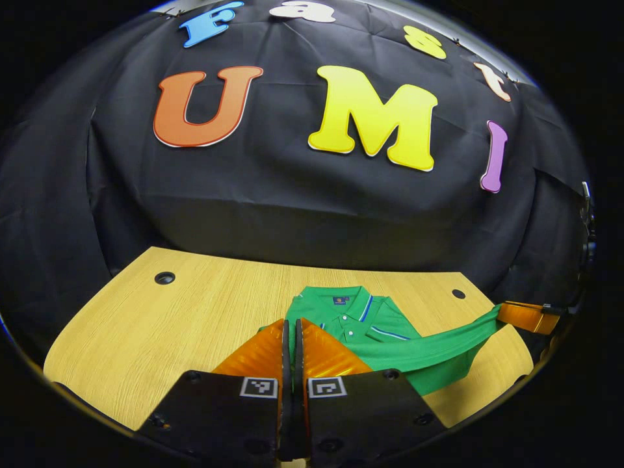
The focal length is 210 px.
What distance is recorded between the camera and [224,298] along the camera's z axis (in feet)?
1.208

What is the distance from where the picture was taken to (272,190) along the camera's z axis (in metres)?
0.459

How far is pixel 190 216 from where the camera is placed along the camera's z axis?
46.8 cm

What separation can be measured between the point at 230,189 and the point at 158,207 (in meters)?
0.221

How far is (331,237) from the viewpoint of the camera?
515 millimetres

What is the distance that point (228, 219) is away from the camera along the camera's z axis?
0.481 metres

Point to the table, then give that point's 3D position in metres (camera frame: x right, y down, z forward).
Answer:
[165,338], at (-0.232, 0.192, 0.233)

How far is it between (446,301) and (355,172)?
1.424ft

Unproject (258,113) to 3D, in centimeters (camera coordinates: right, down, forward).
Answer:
(-11.7, -32.1, 39.7)

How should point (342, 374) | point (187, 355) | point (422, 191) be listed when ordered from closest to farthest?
point (342, 374) → point (187, 355) → point (422, 191)

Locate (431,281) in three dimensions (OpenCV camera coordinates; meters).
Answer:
(0.358, 0.154, 0.532)

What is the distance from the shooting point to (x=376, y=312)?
380 mm

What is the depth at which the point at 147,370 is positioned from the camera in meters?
0.161

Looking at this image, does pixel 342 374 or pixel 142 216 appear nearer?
pixel 342 374

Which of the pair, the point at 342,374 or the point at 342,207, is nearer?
the point at 342,374

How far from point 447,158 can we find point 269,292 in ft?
1.937

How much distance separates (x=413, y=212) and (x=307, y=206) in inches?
11.02

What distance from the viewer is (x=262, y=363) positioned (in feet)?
0.277
